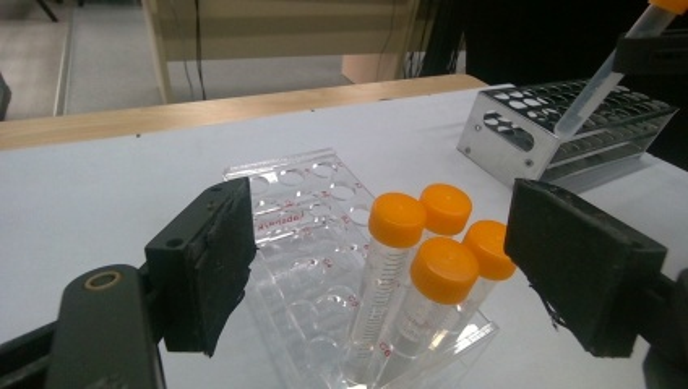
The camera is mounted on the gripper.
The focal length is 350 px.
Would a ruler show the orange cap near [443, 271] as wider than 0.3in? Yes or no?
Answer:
Yes.
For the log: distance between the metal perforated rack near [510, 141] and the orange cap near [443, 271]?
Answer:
11.5in.
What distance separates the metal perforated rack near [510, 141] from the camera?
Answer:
14.1in.
